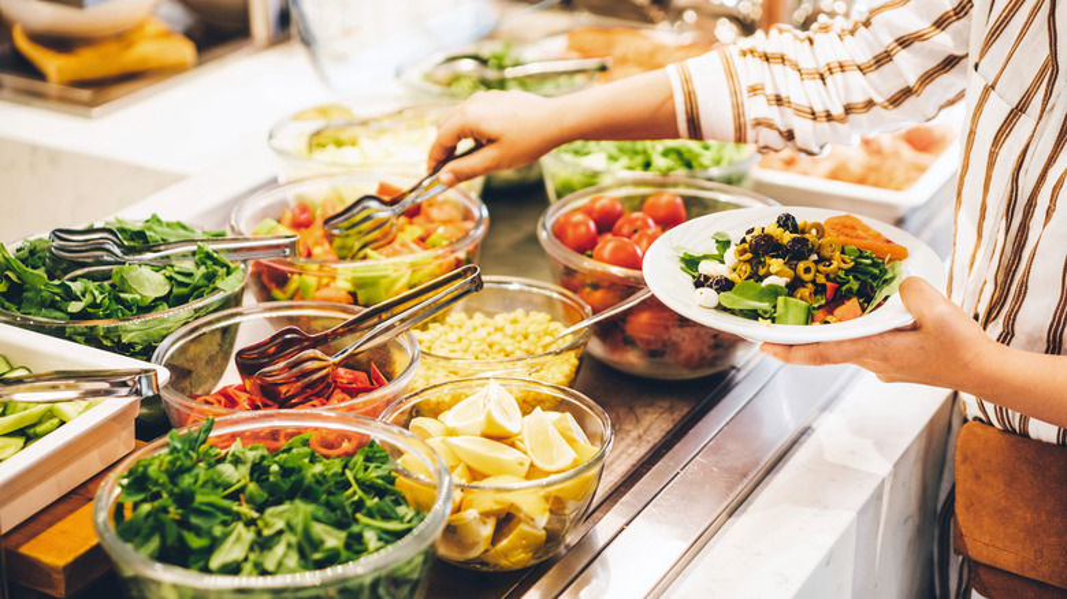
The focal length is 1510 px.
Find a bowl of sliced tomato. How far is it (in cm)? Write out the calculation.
Location: (337, 260)
Edge pixels: (235, 233), (487, 230)
Apparent span = √((487 − 235)² + (233 − 230)²) = 252 px
Real span ≈ 24.1 cm
Distance = focal length × real span / apparent span = 1510 × 24.1 / 252 = 144.4 cm
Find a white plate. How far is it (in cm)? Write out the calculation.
Location: (774, 333)
Edge pixels: (643, 267), (941, 289)
Apparent span = √((941 − 643)² + (289 − 267)²) = 299 px
Real span ≈ 24.8 cm
Distance = focal length × real span / apparent span = 1510 × 24.8 / 299 = 125.2 cm
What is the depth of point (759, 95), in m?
1.43
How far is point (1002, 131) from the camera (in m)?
1.26
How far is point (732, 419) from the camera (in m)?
1.35
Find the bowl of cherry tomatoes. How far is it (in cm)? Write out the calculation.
Location: (614, 272)
Edge pixels: (606, 185), (680, 376)
Apparent span = √((680 − 606)² + (376 − 185)²) = 205 px
Real span ≈ 19.1 cm
Distance = focal length × real span / apparent span = 1510 × 19.1 / 205 = 140.7 cm
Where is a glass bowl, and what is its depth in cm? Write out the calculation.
Location: (256, 324)
Edge pixels: (152, 360), (417, 352)
Apparent span = √((417 − 152)² + (360 − 352)²) = 265 px
Real span ≈ 22.2 cm
Distance = focal length × real span / apparent span = 1510 × 22.2 / 265 = 126.5 cm
